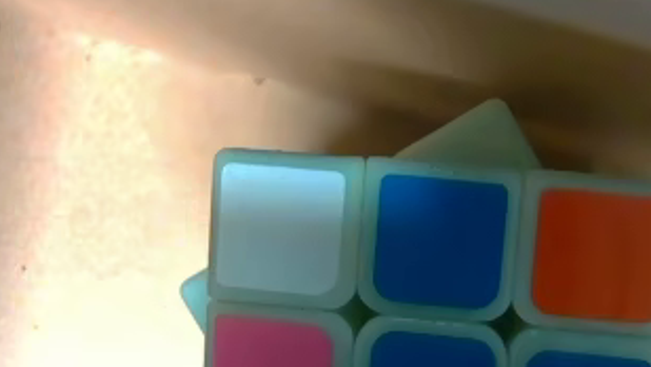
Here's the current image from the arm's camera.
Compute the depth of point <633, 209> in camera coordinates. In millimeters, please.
75

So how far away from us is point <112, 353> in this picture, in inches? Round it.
6

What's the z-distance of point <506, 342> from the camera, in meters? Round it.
0.08

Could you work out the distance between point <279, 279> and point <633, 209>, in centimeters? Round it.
4

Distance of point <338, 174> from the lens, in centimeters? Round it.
8

